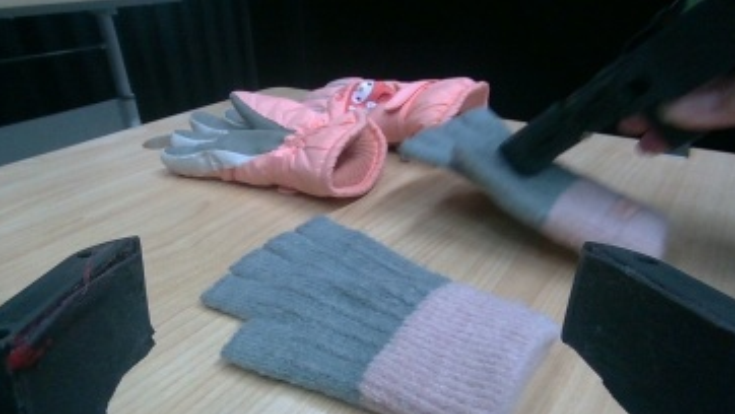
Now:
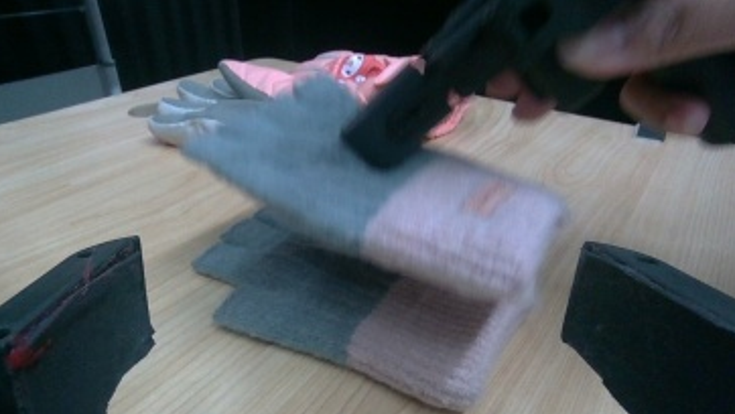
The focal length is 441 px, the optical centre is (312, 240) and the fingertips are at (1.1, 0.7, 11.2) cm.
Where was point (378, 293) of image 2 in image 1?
[392, 326]
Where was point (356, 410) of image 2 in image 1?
out of view
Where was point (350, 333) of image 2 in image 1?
[362, 370]
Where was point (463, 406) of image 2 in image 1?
out of view
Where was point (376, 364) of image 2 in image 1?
[390, 404]
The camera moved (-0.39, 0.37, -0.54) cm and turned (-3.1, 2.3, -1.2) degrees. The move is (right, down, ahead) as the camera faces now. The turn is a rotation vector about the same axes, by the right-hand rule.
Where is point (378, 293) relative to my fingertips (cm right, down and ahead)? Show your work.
Same point in image 1: (392, 326)
Lens distortion: small
With the camera's turn undone = (392, 326) rotated by (3.1, -2.3, 1.2) degrees = (372, 302)
Parallax in y = 302 − 293 = 9 px, too small to triangulate
Depth ≈ 20.0 cm
Right of the camera = (x − centre x) × depth / focal length = (378 − 312) × 20.0 / 441 = 3.0 cm
Down from the camera = (y − centre y) × depth / focal length = (293 − 240) × 20.0 / 441 = 2.4 cm
Offset = (right, down, depth) − fingertips = (3.0, 2.4, 20.0) − (1.1, 0.7, 11.2) = (1.9, 1.7, 8.8) cm
Between the fingers? no
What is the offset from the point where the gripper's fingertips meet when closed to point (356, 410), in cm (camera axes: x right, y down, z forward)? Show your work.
Same point in image 1: out of view, so can't triangulate
Depth ≈ 16.4 cm
Right of the camera = (x − centre x) × depth / focal length = (356 − 312) × 16.4 / 441 = 1.6 cm
Down from the camera = (y − centre y) × depth / focal length = (410 − 240) × 16.4 / 441 = 6.3 cm
Offset = (right, down, depth) − fingertips = (1.6, 6.3, 16.4) − (1.1, 0.7, 11.2) = (0.5, 5.6, 5.2) cm
Between the fingers? no
